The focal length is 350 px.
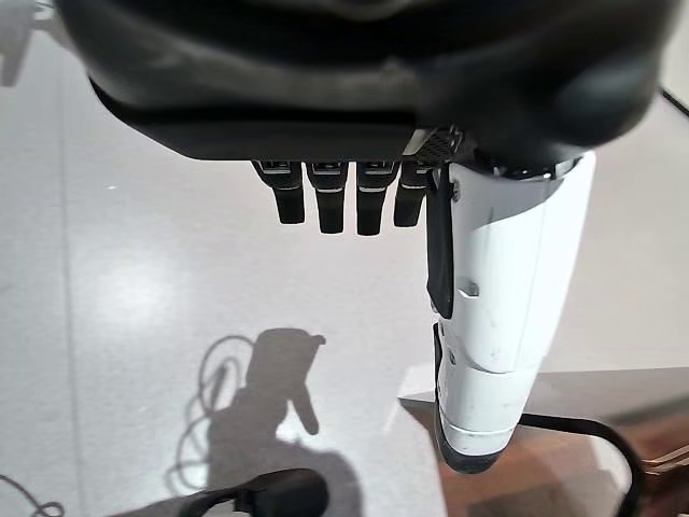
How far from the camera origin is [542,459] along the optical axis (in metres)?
0.56

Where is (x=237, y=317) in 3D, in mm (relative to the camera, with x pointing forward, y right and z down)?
(587, -198, 108)

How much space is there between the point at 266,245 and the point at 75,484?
0.43 metres

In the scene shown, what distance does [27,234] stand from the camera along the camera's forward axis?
587mm

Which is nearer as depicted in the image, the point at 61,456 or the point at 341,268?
the point at 61,456

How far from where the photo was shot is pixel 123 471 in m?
0.46

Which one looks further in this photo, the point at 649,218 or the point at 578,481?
the point at 649,218

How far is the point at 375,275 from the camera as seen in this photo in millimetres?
681

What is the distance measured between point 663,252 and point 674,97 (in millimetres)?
739

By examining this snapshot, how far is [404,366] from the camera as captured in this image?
59.9 centimetres

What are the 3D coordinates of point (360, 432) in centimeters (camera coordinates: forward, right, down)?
(53.4, 0.7, 27.3)

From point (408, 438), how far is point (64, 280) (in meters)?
0.60

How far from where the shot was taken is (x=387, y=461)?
520 millimetres

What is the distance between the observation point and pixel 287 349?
578 mm

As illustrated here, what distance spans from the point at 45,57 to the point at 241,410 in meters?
0.90

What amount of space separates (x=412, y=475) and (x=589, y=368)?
395mm

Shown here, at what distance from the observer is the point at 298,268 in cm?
65.6

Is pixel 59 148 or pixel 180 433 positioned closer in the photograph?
pixel 180 433

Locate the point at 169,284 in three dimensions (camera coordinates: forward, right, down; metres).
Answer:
(0.591, -0.313, 0.054)

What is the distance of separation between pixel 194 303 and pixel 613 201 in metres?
1.01

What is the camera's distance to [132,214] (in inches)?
25.26
